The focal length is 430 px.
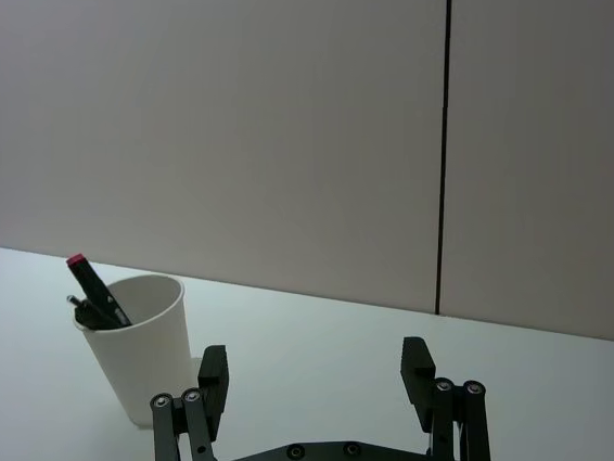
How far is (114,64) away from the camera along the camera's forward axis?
50.3cm

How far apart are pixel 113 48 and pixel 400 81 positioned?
1.105 feet

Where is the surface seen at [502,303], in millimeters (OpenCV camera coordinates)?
(208, 77, 453)

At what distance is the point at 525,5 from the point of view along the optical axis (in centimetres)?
33.3

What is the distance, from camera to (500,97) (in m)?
0.369

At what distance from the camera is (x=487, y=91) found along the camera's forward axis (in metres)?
0.371

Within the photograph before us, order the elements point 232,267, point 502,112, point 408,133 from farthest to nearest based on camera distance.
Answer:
point 232,267, point 408,133, point 502,112

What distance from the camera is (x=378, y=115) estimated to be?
417 mm

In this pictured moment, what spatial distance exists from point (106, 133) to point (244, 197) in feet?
0.681

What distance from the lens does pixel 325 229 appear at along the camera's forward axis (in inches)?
19.54

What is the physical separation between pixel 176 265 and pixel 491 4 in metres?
0.490

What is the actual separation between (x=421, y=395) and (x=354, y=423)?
246mm

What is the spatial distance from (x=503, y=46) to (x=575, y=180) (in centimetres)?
13.4

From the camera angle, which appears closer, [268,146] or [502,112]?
[502,112]

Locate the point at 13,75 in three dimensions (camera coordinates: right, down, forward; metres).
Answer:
(-0.396, -0.209, 0.569)

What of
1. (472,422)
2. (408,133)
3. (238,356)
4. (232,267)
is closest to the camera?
(472,422)

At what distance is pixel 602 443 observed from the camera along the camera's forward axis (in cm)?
33.0

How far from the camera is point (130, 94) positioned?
514mm

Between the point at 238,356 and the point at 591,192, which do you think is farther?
the point at 238,356

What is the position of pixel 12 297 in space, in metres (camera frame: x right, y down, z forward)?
(-0.414, 0.095, 0.594)

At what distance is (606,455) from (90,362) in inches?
19.04

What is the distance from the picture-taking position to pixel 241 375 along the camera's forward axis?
42.7 centimetres
